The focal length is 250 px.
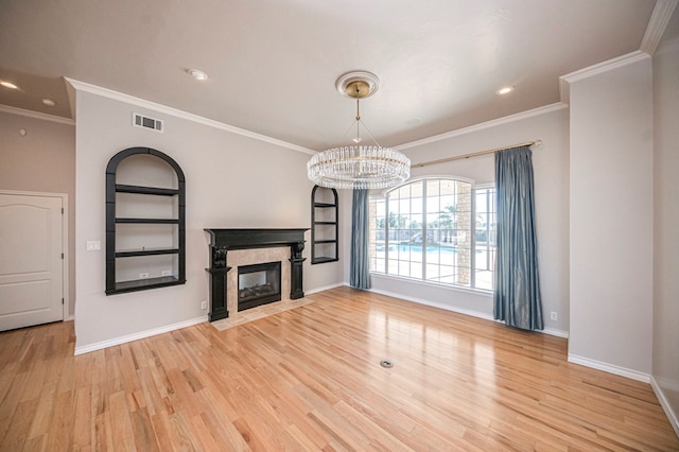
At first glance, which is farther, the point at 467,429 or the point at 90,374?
the point at 90,374

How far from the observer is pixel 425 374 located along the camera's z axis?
254 centimetres

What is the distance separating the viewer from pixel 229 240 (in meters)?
3.96

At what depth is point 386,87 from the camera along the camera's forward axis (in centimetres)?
288

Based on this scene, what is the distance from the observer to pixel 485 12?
74.3 inches

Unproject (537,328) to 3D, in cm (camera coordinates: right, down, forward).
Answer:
(271, 140, 345)

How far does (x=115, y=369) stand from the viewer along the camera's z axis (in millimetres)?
2596

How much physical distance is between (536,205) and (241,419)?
13.9 feet

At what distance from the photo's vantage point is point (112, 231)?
10.0ft

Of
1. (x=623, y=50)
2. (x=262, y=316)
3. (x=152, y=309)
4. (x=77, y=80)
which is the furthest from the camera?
(x=262, y=316)

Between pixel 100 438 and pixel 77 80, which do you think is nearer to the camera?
pixel 100 438

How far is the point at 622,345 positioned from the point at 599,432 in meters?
1.16

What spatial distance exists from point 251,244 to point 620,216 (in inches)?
182

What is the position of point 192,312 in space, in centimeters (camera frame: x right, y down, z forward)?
(-220, 130, 378)

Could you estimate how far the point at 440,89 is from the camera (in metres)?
2.95

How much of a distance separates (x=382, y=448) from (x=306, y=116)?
3.77 m

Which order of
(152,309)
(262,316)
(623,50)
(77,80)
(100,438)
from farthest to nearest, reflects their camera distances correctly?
1. (262,316)
2. (152,309)
3. (77,80)
4. (623,50)
5. (100,438)

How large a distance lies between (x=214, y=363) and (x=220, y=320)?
4.15 ft

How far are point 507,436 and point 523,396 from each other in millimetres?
590

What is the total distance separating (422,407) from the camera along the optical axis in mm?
2064

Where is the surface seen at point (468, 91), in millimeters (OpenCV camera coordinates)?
(1540, -1603, 3006)

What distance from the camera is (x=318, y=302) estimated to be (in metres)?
4.79

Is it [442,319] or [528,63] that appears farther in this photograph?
[442,319]
